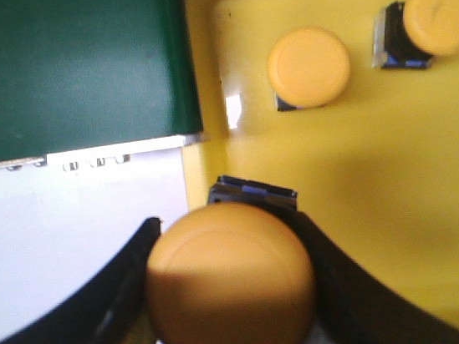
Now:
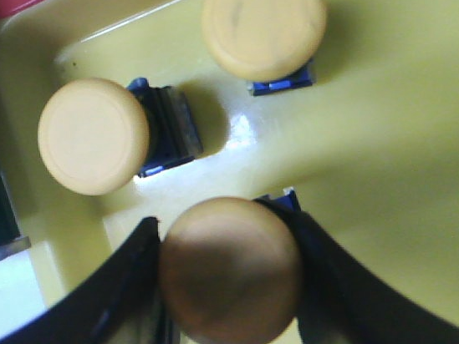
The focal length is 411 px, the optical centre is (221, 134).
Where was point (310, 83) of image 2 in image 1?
[425, 68]
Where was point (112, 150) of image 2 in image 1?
[327, 80]
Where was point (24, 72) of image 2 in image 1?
[198, 11]
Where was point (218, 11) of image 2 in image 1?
[424, 2]
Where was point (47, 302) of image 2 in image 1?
[188, 194]
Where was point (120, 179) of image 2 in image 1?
[326, 102]
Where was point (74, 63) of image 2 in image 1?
[230, 14]
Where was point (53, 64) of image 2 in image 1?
[212, 10]
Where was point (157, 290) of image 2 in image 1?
on the gripper
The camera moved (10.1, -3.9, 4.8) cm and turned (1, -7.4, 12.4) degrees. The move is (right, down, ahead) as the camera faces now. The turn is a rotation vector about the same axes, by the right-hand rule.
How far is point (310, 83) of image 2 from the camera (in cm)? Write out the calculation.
In image 1: (425, 68)
Lens distortion: small
Corrected for the turn = (425, 68) rotated by (-1, 7.4, -12.4) degrees = (475, 19)
Shift in x = 475 - 310 = 165 px
Pixels from centre = 475 - 221 = 254 px
Depth = (focal length × move right - pixels from centre × move ahead) / shift = (411 × 10.1 - 254 × 4.8) / 165 = (4151.1 - 1219.2) / 165 = 2931.9 / 165 = 17.8 cm
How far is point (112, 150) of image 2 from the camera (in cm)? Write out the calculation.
In image 1: (327, 80)
Lens distortion: small
Corrected for the turn = (327, 80) rotated by (-1, 7.4, -12.4) degrees = (371, 57)
Shift in x = 371 - 112 = 259 px
Pixels from centre = 371 - 221 = 150 px
Depth = (focal length × move right - pixels from centre × move ahead) / shift = (411 × 10.1 - 150 × 4.8) / 259 = (4151.1 - 720) / 259 = 3431.1 / 259 = 13.2 cm
